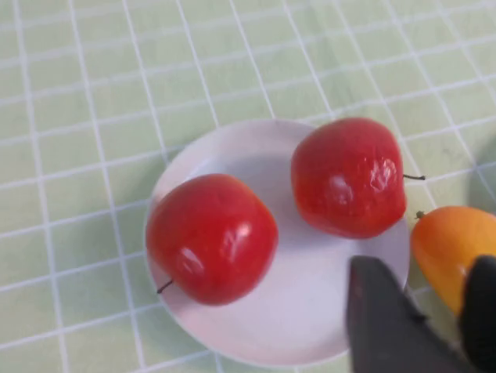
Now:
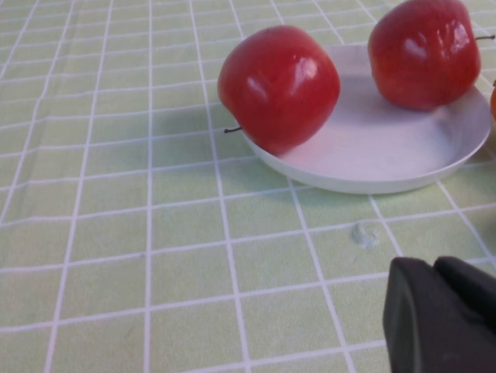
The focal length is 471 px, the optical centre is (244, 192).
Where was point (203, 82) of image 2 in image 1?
[104, 166]
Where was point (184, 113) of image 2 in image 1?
[87, 226]
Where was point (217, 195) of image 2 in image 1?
[138, 367]
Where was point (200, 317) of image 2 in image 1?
out of view
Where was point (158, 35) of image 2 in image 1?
[35, 66]
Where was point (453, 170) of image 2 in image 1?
hidden
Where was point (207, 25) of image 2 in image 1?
[96, 42]
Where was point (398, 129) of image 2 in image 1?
[319, 248]
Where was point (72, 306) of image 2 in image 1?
out of view
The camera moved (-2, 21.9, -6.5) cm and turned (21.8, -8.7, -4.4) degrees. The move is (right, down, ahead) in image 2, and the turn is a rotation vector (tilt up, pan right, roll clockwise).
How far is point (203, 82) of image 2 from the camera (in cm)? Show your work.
Match in image 1: (104, 166)
Lens distortion: small
With the camera's turn undone = (104, 166) rotated by (-21.8, 8.7, 4.4) degrees = (170, 340)
Disparity in y = 340 - 82 = 258 px
Pixels from centre = 340 - 192 = 148 px
Depth = (focal length * move down - pixels from centre * move ahead) / disparity = (471 * 21.9 - 148 * (-6.5)) / 258 = (10314.9 - (-962)) / 258 = 11276.9 / 258 = 43.7 cm
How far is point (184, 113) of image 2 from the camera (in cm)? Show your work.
Match in image 1: (87, 226)
Lens distortion: small
With the camera's turn undone = (87, 226) rotated by (-21.8, 8.7, 4.4) degrees = (143, 405)
Disparity in y = 405 - 113 = 292 px
Pixels from centre = 405 - 192 = 213 px
Depth = (focal length * move down - pixels from centre * move ahead) / disparity = (471 * 21.9 - 213 * (-6.5)) / 292 = (10314.9 - (-1384.5)) / 292 = 11699.4 / 292 = 40.1 cm
